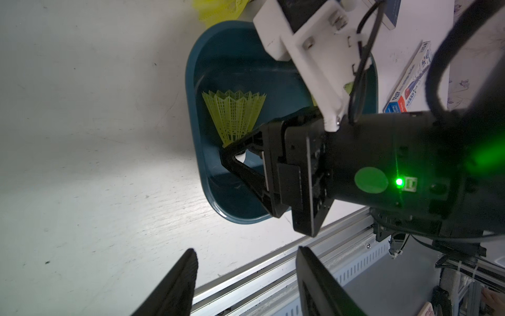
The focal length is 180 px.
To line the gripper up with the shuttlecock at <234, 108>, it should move 1.5 centimetres to the left and 4.9 centimetres up.
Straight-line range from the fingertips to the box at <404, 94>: 43.9 centimetres.
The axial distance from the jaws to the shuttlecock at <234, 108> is 11.2 centimetres.
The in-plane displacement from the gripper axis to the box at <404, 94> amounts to 31.3 centimetres to the right and 3.0 centimetres up.
